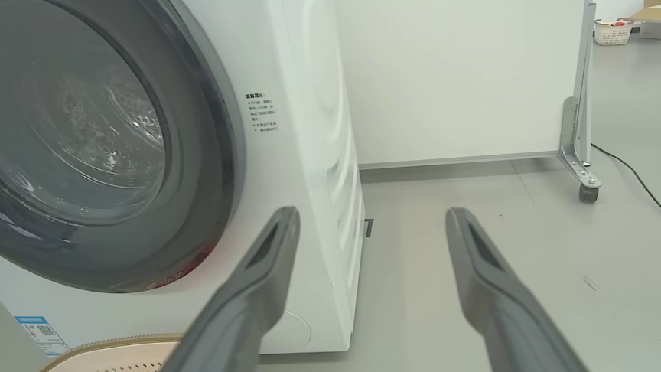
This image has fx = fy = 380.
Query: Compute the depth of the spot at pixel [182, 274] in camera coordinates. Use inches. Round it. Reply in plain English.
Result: The depth of the spot at pixel [182, 274] is 21 in.
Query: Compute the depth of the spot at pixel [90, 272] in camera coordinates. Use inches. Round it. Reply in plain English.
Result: The depth of the spot at pixel [90, 272] is 21 in.
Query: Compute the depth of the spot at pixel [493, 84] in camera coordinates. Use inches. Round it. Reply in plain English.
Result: The depth of the spot at pixel [493, 84] is 41 in.
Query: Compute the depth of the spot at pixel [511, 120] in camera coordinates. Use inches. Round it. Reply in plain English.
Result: The depth of the spot at pixel [511, 120] is 42 in.
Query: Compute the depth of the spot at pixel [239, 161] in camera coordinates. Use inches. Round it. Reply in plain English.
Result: The depth of the spot at pixel [239, 161] is 18 in.
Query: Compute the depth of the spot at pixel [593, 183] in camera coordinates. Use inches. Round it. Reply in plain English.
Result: The depth of the spot at pixel [593, 183] is 37 in.
